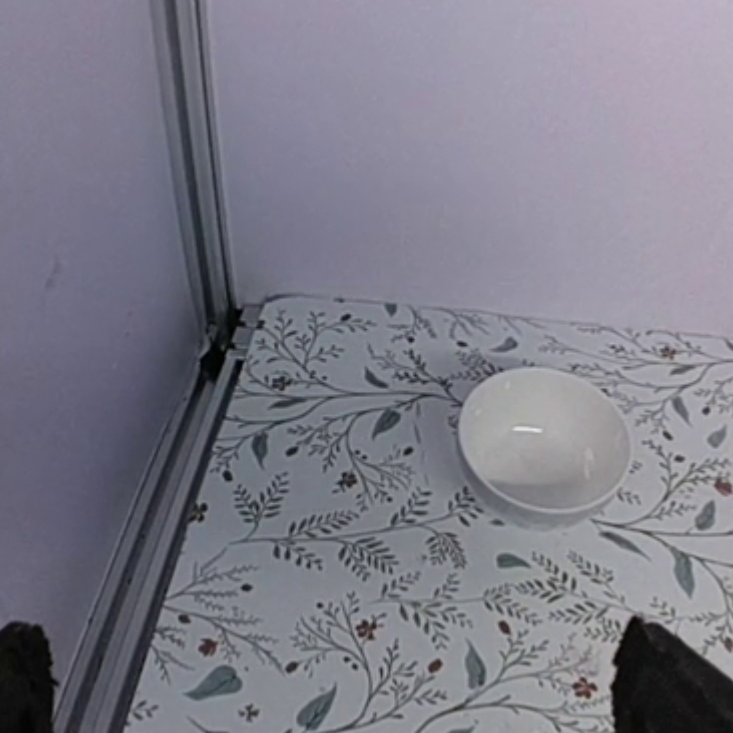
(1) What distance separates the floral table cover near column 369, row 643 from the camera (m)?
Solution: Approx. 0.379 m.
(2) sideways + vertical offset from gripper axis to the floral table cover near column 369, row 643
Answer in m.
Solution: Right 0.022 m / down 0.250 m.
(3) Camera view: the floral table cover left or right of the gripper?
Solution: Right.
